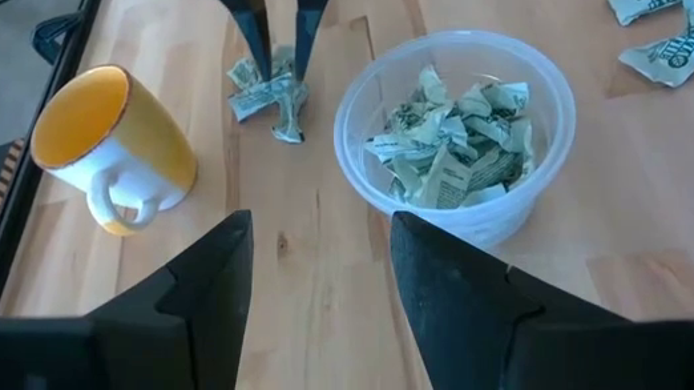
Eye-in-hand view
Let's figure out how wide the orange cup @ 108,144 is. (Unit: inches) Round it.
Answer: 3 in or so.
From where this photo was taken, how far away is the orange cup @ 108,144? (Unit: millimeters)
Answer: Approximately 270 mm.
